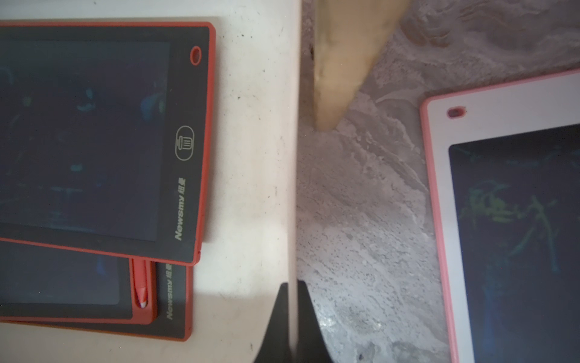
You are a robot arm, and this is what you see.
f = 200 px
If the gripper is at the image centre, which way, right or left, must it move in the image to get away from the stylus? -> Right
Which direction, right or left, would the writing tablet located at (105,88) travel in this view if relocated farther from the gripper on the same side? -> Left
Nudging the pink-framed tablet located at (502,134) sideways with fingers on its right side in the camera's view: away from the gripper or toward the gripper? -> Toward the gripper
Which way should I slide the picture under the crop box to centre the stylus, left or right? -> Right
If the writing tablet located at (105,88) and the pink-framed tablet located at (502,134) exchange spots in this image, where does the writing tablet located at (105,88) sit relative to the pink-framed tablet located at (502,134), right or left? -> Right
